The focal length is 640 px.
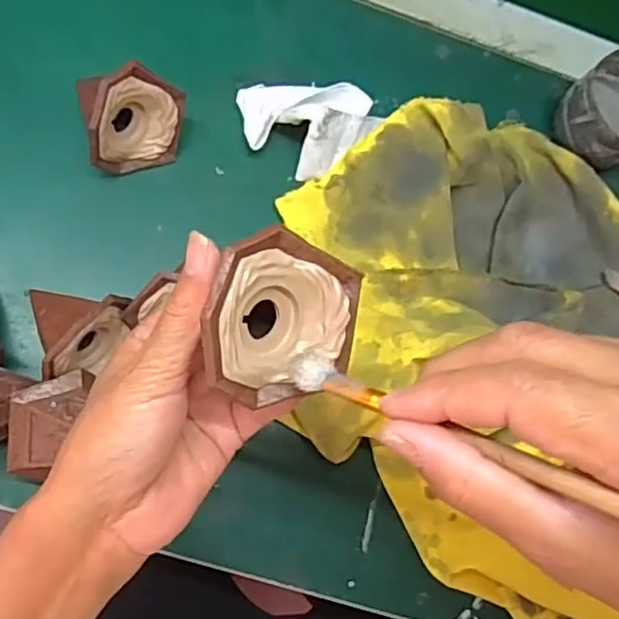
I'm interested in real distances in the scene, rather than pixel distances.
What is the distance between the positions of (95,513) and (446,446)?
136mm

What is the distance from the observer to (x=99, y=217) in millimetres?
402

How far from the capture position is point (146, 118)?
40.0 cm

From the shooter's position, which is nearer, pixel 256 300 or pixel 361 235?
pixel 256 300

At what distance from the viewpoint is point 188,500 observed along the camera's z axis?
0.836 feet

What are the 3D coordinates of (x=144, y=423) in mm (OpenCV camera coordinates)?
(-62, 43, 233)

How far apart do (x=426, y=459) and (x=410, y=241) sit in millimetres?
260

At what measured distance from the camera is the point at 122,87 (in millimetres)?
369

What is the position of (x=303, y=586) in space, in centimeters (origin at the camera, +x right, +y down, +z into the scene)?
(-0.4, 17.0, 38.2)

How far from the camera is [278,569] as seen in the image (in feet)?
1.25

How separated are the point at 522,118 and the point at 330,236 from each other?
17.9 cm

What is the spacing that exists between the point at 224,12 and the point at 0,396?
0.964ft

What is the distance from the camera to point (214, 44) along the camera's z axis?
43.7cm

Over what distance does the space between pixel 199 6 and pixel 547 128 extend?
26.0cm

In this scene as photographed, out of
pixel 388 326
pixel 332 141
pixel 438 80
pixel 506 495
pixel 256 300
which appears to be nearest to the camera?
pixel 506 495

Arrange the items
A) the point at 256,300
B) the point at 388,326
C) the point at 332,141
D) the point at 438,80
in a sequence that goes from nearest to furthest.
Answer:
the point at 256,300 < the point at 388,326 < the point at 332,141 < the point at 438,80

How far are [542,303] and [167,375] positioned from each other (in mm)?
281

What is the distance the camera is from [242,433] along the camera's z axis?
0.919 feet

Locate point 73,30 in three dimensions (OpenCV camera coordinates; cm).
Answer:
(-15.7, -18.3, 42.1)

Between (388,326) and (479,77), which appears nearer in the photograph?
(388,326)

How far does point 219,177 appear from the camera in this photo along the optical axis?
42.1cm

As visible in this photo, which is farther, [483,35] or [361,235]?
[483,35]

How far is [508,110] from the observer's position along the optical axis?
18.82 inches
